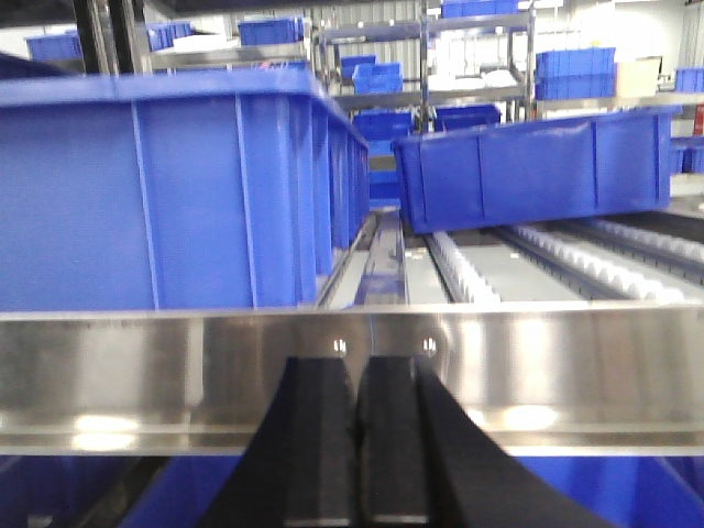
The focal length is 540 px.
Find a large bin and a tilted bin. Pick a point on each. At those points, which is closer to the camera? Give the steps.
Large bin: at (166, 187), depth ≈ 35.3 cm
Tilted bin: at (539, 169), depth ≈ 96.1 cm
Compare the depths: 35.3 < 96.1
Answer: large bin
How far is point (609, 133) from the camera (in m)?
0.939
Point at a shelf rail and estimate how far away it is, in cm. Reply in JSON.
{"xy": [166, 375], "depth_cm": 36.0}
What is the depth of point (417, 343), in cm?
35.0
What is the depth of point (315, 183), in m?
0.457
